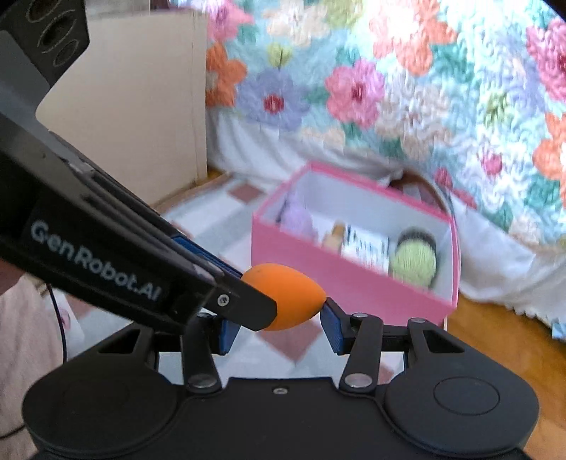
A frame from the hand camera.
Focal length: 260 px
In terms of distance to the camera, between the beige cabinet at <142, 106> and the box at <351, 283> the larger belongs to the beige cabinet.
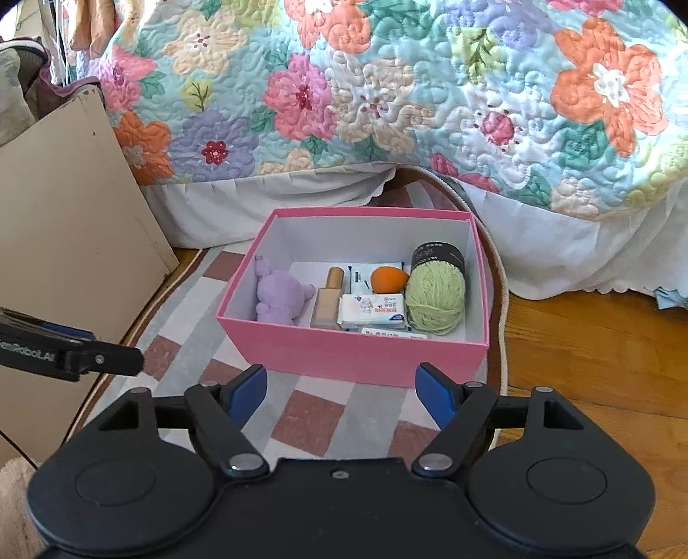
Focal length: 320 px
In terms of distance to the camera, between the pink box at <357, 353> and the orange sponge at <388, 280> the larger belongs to the orange sponge.
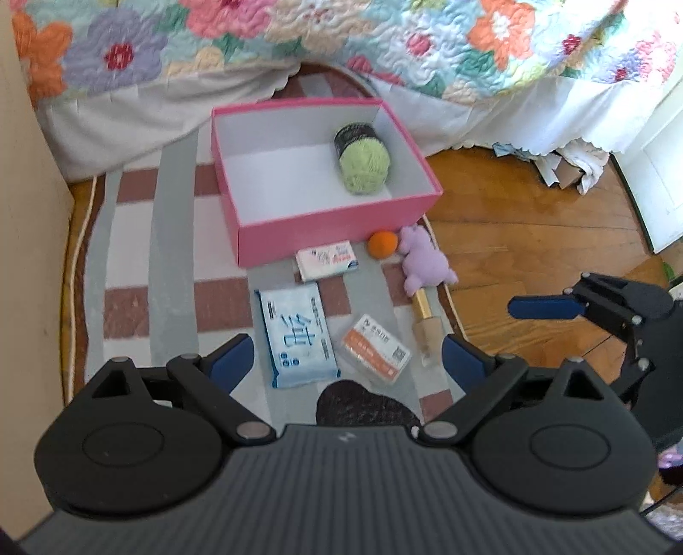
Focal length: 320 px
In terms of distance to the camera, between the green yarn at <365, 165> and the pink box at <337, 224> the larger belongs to the green yarn.
